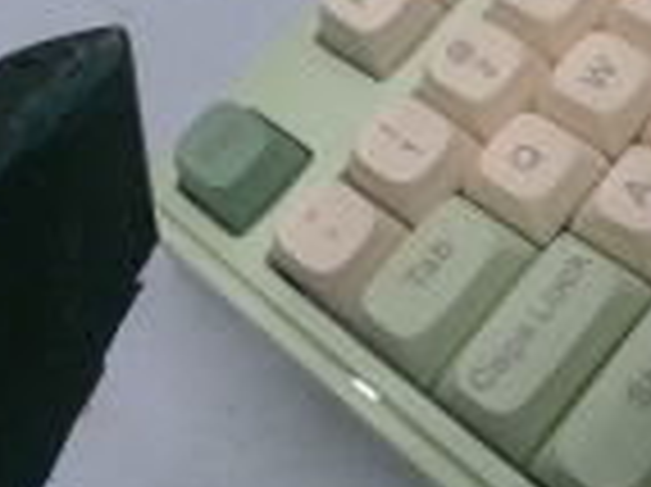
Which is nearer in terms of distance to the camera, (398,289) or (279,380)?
(398,289)

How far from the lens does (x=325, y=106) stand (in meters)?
0.18

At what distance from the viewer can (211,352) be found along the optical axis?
0.667 feet

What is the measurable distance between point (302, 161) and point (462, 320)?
46 millimetres

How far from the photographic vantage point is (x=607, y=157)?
15.3 centimetres

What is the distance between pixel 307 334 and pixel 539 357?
41 millimetres

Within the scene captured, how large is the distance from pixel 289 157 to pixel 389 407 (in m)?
0.05

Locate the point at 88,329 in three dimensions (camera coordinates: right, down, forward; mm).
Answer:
(-21, 7, 93)

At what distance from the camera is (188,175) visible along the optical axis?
175 millimetres

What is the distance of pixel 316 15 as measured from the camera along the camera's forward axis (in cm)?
19.3

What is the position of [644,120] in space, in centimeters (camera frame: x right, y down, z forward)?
(5.1, -2.0, 15.3)

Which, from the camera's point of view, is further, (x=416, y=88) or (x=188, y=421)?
(x=188, y=421)

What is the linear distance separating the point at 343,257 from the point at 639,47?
60 mm

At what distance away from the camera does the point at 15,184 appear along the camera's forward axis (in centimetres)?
8.1

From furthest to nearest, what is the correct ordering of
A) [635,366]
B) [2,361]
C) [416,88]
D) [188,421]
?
[188,421]
[416,88]
[635,366]
[2,361]

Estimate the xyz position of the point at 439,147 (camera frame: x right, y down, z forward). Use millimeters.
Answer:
(19, -16, 159)

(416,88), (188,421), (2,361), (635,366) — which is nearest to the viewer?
(2,361)

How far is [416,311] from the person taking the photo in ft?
0.49

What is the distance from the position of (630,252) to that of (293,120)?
0.227 ft

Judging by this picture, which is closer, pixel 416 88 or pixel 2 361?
pixel 2 361

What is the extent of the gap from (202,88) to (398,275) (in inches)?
4.19

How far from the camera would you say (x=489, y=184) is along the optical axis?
155mm

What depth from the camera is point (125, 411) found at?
0.21m
